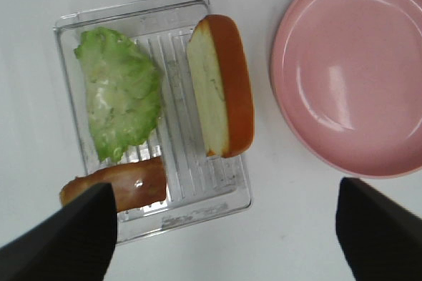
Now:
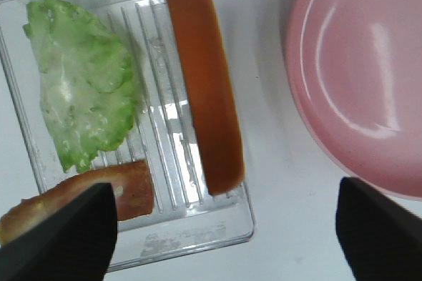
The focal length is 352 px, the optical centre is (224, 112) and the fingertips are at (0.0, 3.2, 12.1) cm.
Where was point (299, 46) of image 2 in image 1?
[281, 66]
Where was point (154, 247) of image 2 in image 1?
[171, 222]
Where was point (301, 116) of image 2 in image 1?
[284, 118]
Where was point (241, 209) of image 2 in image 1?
[239, 192]
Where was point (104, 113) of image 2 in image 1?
[136, 114]
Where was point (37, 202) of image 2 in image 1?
[84, 181]
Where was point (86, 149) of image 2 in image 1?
[119, 143]
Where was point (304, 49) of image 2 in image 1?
[285, 69]
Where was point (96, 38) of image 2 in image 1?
[133, 58]
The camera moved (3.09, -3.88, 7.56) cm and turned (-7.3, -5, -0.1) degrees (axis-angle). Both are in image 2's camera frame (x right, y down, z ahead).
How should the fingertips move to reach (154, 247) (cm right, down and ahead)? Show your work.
In image 1: (171, 222)
Lens distortion: small
Without the rotation = (171, 222) rotated by (7.3, 5, 0.1) degrees = (203, 174)
Shift in y = 174 − 247 = -73 px
Pixels from centre = 174 − 112 = 62 px
Depth = (focal length × move down − pixels from centre × move ahead) ÷ shift = (352 × (-3.88) − 62 × 7.56) ÷ (-73) = (-1365.76 − 468.72) ÷ (-73) = -1834.48 ÷ (-73) = 25.1 cm
Right of the camera = (x − centre x) × depth ÷ focal length = (154 − 224) × 25.1 ÷ 352 = -5.0 cm
Down from the camera = (y − centre y) × depth ÷ focal length = (247 − 112) × 25.1 ÷ 352 = 9.6 cm
From the fingertips = (right, down, depth) − fingertips = (-5.0, 9.6, 25.1) − (0.0, 3.2, 12.1) = (-5.0, 6.4, 13.0) cm
Between the fingers? no
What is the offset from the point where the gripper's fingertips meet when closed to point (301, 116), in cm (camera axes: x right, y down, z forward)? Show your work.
In image 1: (284, 118)
Lens distortion: small
Without the rotation = (284, 118) rotated by (7.3, 5, 0.1) degrees = (317, 73)
Shift in y = 73 − 116 = -43 px
Pixels from centre = 73 − 112 = -39 px
Depth = (focal length × move down − pixels from centre × move ahead) ÷ shift = (352 × (-3.88) − (-39) × 7.56) ÷ (-43) = (-1365.76 − (-294.84)) ÷ (-43) = -1070.92 ÷ (-43) = 24.9 cm
Right of the camera = (x − centre x) × depth ÷ focal length = (301 − 224) × 24.9 ÷ 352 = 5.4 cm
Down from the camera = (y − centre y) × depth ÷ focal length = (116 − 112) × 24.9 ÷ 352 = 0.3 cm
From the fingertips = (right, down, depth) − fingertips = (5.4, 0.3, 24.9) − (0.0, 3.2, 12.1) = (5.4, -2.9, 12.8) cm
Between the fingers? no
